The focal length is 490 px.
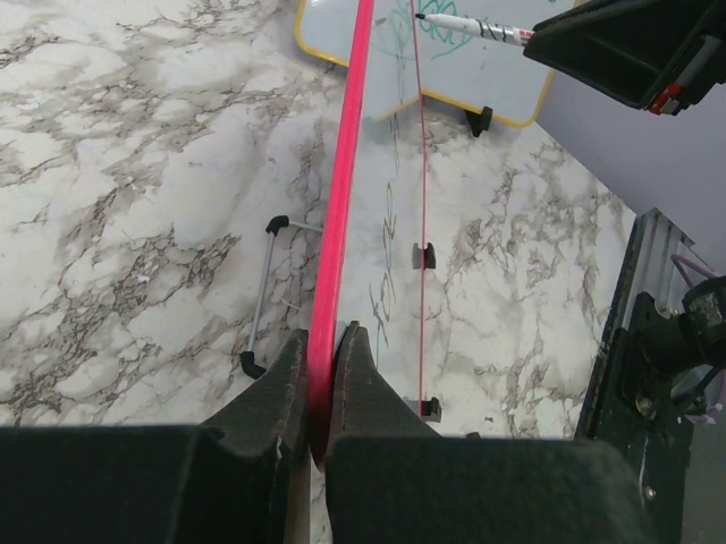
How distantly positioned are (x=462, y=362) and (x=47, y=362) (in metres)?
0.348

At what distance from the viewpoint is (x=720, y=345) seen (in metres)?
0.517

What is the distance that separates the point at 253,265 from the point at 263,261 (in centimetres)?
1.1

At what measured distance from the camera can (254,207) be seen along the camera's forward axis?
448mm

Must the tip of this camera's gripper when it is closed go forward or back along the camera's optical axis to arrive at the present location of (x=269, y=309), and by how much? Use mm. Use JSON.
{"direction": "forward", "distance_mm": 256}

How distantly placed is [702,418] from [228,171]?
0.628 metres

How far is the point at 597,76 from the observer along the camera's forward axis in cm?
31.1

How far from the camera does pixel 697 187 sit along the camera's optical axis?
77.8cm

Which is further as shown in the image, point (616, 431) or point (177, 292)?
point (616, 431)

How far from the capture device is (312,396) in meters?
0.094

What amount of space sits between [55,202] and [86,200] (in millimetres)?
22

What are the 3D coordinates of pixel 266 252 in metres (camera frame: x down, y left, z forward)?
(-0.017, 0.086, 0.430)

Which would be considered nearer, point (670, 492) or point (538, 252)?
point (670, 492)

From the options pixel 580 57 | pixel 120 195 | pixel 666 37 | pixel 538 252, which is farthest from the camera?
pixel 538 252

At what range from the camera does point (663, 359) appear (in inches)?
22.92

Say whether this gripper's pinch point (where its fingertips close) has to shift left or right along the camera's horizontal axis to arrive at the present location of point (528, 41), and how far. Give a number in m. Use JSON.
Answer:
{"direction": "right", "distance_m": 0.117}

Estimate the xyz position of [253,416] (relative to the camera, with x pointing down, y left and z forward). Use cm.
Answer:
(2.5, 1.9, 8.3)

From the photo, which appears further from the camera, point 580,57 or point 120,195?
point 120,195

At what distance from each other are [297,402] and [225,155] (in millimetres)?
411

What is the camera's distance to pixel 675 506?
0.516 metres

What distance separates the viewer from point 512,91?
2.174ft

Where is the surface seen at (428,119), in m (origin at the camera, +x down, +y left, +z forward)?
(-0.203, -0.086, 0.656)

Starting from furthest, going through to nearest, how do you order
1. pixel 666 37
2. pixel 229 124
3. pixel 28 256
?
pixel 229 124 → pixel 28 256 → pixel 666 37

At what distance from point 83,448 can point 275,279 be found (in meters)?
0.393

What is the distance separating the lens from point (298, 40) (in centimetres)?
56.8

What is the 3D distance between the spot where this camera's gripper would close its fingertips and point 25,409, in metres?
0.255

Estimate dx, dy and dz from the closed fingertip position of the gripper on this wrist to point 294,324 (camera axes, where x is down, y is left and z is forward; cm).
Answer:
(2.4, 4.7, 26.1)
